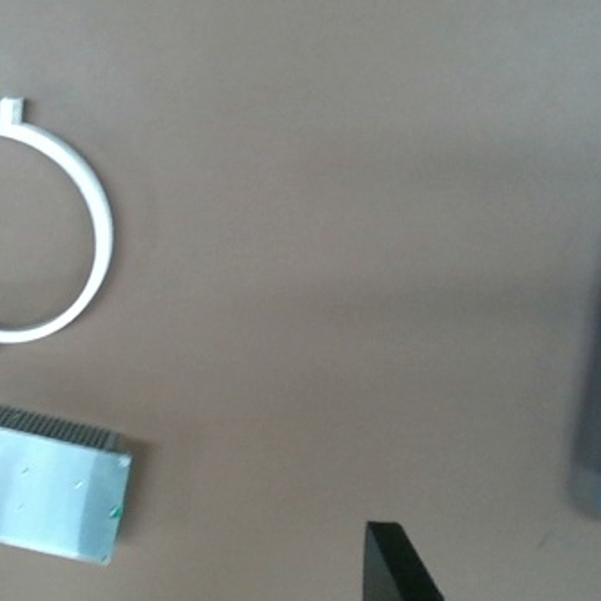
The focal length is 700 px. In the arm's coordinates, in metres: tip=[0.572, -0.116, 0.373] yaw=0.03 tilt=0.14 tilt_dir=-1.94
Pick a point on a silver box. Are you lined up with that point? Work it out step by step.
Silver box: at (40, 476)
Spot straight below the gripper: (214, 269)
Error right in the picture ~ -0.137 m
Error up in the picture ~ -0.156 m
Picture right, in the arm's axes = (cos(yaw), sin(yaw)) = (cos(0.03), sin(0.03)) = (1.000, 0.030)
Picture up, in the arm's axes = (-sin(yaw), cos(yaw)) = (-0.030, 1.000)
Move = error right * picture right + error up * picture up = -0.137 * (1.000, 0.030) + (-0.156) * (-0.030, 1.000) = (-0.132, -0.160) m
New position = tip + move = (0.572, -0.116) + (-0.132, -0.160) = (0.440, -0.276) m
Length of the move = sqrt((-0.132)**2 + (-0.160)**2) = 0.207 m
Lined up (within 0.02 m)? 0.207 >= 0.02, so no
